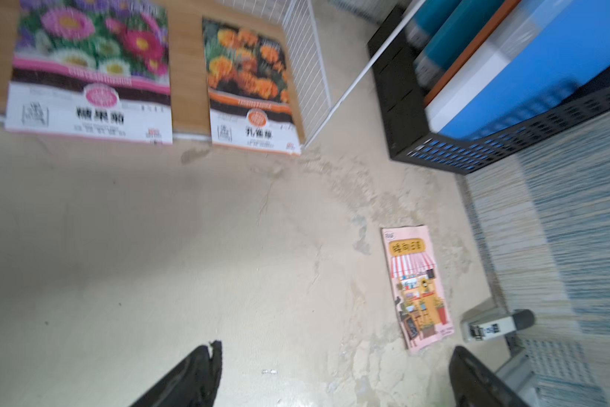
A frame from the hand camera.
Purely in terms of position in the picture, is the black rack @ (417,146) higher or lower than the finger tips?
higher

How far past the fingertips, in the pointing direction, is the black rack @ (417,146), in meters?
roughly 0.378 metres

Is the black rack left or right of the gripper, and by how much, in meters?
right 0.148 metres

